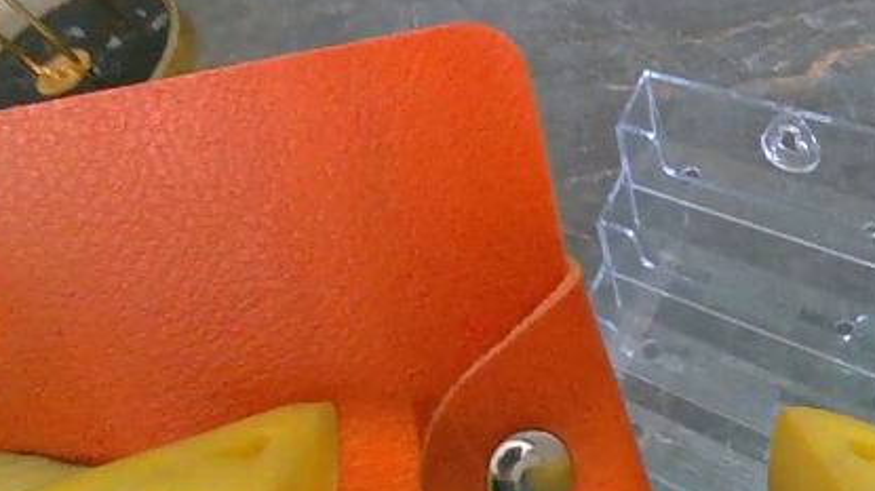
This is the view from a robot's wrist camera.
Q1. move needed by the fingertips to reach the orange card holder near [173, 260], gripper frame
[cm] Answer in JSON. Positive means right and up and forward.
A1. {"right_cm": -4.4, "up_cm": 1.9, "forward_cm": 1.0}

